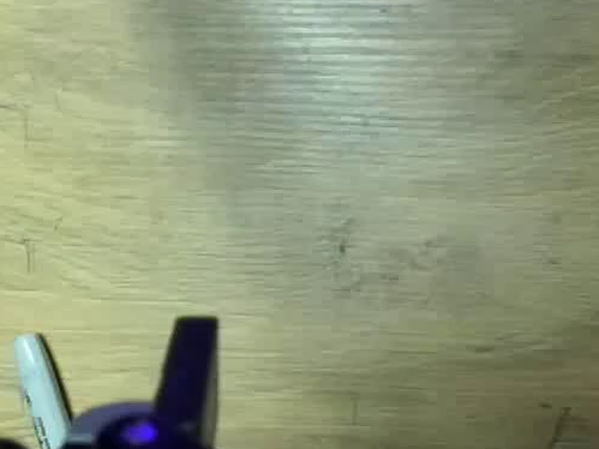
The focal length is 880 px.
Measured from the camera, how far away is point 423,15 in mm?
368

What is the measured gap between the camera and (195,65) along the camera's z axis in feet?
1.249

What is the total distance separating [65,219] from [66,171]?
0.071 ft

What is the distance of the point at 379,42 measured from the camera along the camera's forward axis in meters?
0.371

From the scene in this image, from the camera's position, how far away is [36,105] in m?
0.391

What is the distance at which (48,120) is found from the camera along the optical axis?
391mm

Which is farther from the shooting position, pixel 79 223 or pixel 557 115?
pixel 79 223

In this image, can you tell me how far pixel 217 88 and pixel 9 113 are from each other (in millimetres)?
96

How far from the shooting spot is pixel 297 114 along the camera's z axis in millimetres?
377

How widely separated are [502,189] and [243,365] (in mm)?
136

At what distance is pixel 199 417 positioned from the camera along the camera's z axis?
125mm

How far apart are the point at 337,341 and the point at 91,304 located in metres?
0.113

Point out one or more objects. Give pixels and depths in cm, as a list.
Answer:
- marker (42, 394): 40.0 cm

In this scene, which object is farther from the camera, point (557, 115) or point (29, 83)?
point (29, 83)

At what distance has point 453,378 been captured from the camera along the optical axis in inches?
14.95

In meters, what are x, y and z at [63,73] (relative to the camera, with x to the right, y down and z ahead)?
(-0.104, -0.066, 0.388)

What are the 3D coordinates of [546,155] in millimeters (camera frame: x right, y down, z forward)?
(101, -28, 367)
